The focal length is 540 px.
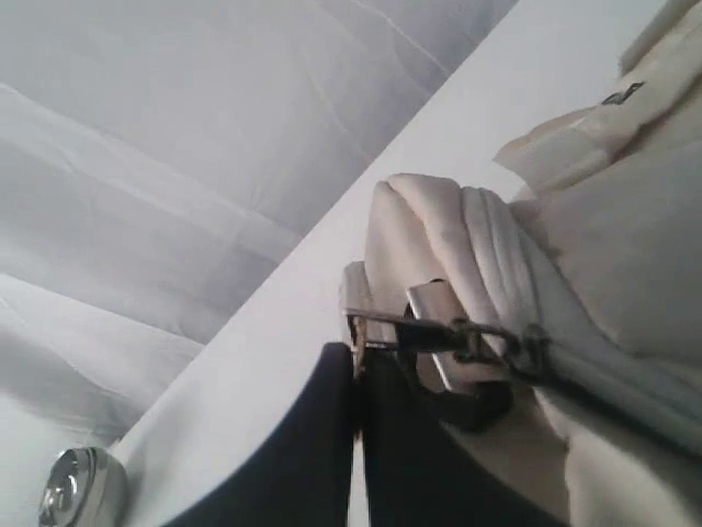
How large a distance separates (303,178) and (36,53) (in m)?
0.339

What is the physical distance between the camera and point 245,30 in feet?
2.063

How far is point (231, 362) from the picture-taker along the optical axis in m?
0.701

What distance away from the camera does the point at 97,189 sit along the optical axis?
0.698m

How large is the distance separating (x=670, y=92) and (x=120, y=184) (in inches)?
24.23

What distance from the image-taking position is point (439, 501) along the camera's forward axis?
0.063 m

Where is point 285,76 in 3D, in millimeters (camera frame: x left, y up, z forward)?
(79, 201, 668)

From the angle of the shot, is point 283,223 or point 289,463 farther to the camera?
point 283,223

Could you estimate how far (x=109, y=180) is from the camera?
69.5 centimetres

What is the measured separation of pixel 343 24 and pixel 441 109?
0.154 meters

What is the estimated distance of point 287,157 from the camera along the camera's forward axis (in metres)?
0.730

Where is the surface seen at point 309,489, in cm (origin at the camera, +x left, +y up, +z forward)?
(0.5, -3.0, 6.6)

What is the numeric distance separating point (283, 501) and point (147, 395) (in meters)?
0.952

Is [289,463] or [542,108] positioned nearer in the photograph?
[289,463]

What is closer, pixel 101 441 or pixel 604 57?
pixel 604 57

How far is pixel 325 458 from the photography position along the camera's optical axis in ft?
0.243

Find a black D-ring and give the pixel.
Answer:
[477, 401]

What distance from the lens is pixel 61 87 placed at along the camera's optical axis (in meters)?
0.620
